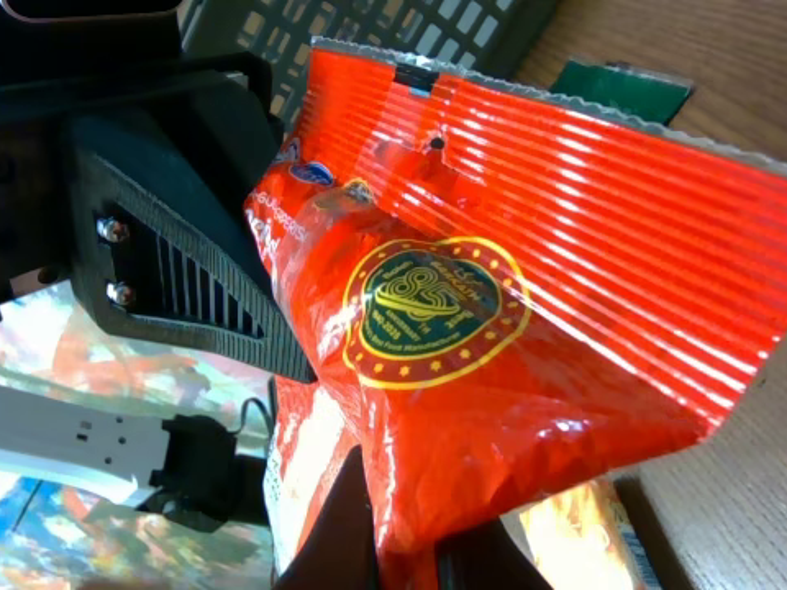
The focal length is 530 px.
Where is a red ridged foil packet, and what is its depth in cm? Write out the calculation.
Position in the image: (550, 272)
Opposite edges: (467, 526), (598, 106)
Size in pixels = √((598 − 467)² + (526 − 106)²) = 440 px
Actual size ≈ 5.7 cm
Depth = focal length × actual size ÷ size in pixels = 530 × 5.7 ÷ 440 = 6.9 cm
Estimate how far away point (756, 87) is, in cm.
30.1
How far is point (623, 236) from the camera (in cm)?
6.8
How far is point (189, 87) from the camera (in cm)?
14.3
